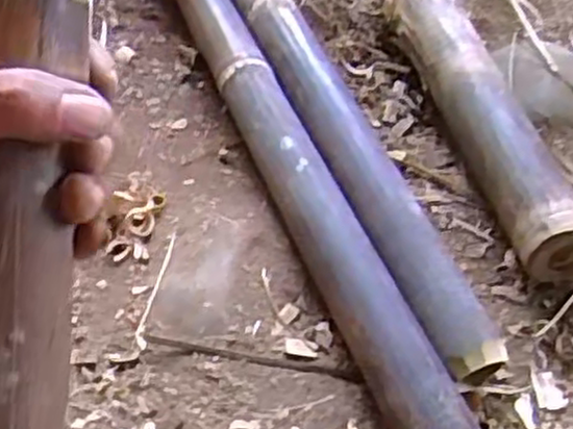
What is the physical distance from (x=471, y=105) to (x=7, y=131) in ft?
1.597

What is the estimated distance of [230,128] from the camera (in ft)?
2.378

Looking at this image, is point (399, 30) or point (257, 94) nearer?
point (257, 94)

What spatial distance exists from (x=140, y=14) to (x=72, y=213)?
55.6 centimetres

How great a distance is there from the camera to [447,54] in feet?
2.409

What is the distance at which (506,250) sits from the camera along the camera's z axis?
2.134ft

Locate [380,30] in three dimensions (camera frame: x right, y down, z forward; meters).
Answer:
(0.096, -0.188, 0.822)

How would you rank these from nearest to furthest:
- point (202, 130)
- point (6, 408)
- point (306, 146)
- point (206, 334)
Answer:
point (6, 408), point (206, 334), point (306, 146), point (202, 130)

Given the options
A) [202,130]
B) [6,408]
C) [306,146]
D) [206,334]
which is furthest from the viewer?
[202,130]

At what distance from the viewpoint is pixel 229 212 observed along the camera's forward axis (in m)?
0.637

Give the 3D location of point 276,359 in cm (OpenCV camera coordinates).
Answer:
(-0.7, 10.3, 55.4)

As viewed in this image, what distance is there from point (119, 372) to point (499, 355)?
25.9 cm

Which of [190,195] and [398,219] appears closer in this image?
[398,219]

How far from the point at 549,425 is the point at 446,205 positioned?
0.205 m

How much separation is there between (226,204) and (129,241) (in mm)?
86

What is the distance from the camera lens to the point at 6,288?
27.6 cm

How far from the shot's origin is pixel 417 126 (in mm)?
749

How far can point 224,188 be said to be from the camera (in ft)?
2.178

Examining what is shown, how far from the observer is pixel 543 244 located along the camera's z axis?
0.593 meters

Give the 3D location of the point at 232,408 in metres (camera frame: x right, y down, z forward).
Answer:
(-0.036, 0.131, 0.527)

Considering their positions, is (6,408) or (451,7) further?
(451,7)

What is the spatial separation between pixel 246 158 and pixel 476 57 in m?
0.224

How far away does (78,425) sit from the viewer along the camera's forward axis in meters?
0.511
